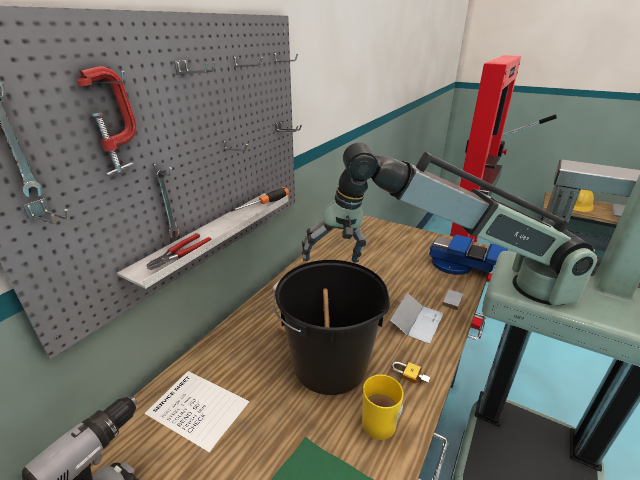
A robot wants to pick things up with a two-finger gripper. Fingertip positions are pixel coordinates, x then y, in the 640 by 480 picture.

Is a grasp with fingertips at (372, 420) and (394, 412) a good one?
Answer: No

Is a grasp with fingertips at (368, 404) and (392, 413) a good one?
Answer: No

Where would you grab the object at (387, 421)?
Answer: [[360, 406], [401, 415]]

